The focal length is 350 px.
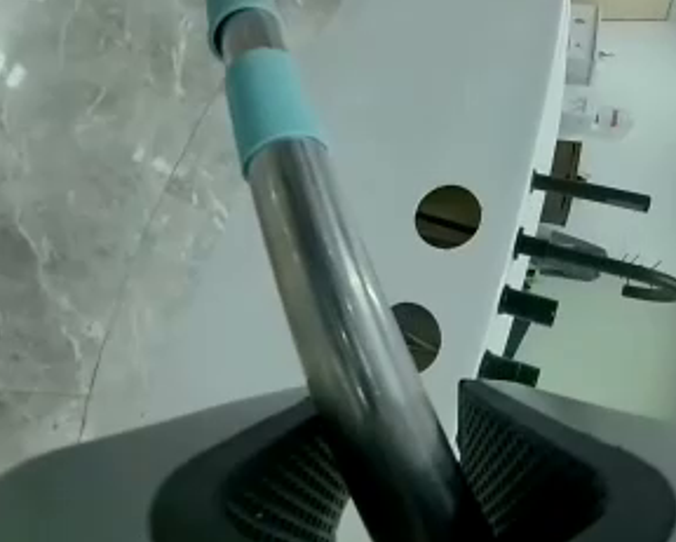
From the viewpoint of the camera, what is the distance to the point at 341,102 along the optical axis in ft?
2.254

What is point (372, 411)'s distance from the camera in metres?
0.095

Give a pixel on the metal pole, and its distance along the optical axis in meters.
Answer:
(329, 287), 0.102 meters

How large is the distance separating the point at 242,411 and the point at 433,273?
18.06 inches

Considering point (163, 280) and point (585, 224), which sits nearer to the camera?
point (163, 280)

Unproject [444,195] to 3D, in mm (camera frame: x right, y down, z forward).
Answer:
(170, -120, 541)

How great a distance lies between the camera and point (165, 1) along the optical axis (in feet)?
1.566

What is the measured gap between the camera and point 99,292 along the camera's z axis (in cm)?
58.0

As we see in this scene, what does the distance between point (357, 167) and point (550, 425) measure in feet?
1.970

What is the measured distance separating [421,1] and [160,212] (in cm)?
72.3

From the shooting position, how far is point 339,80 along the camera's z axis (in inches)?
27.78

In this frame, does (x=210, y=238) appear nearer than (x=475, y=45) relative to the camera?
No

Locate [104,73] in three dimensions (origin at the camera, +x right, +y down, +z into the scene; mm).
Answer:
(-372, -283, 461)

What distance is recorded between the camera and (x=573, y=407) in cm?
8.4

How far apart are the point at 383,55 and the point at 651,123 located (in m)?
4.231

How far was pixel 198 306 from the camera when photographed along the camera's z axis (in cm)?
74.2

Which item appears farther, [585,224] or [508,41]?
[585,224]

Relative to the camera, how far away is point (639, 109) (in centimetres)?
288.9
